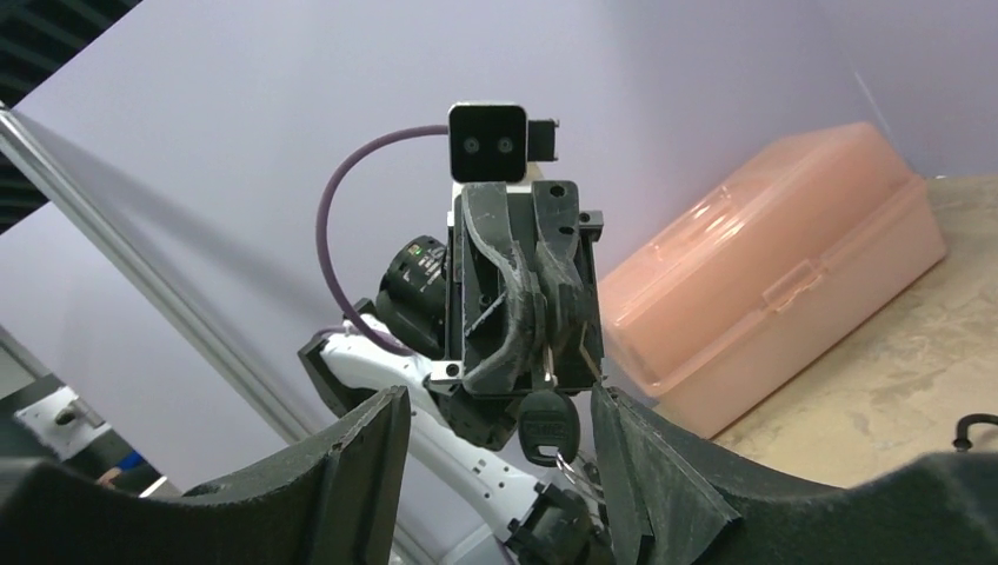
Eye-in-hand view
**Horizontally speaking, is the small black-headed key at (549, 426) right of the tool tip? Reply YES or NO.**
YES.

